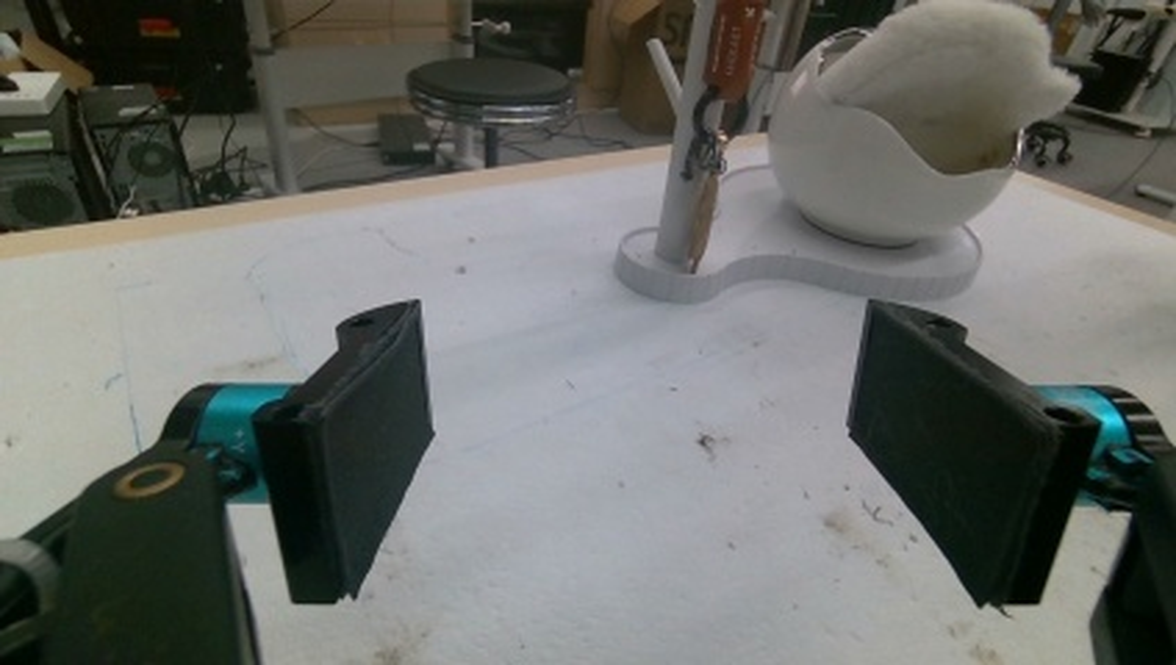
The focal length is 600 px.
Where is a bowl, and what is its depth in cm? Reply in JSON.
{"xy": [866, 189], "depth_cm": 31.7}
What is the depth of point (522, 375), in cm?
24.5
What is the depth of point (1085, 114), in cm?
357.9
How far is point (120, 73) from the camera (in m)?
2.074
